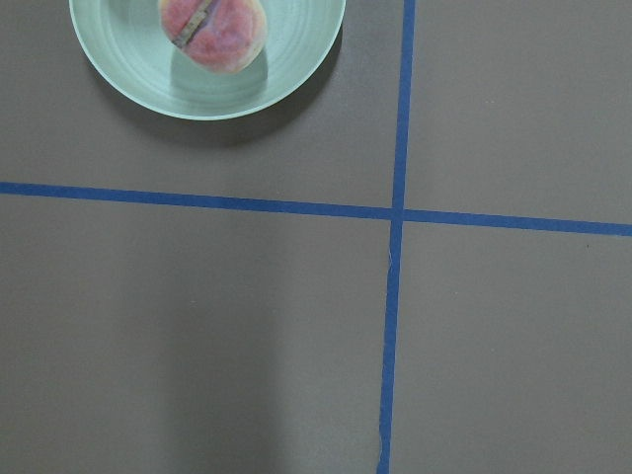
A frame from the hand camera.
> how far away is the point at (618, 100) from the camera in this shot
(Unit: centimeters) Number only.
41.4
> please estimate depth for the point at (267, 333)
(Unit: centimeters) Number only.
39.1
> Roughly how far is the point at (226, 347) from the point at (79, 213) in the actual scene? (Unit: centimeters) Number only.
17.2
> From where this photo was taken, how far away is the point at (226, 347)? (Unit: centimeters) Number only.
39.0
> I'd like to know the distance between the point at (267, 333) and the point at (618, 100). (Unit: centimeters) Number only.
38.0
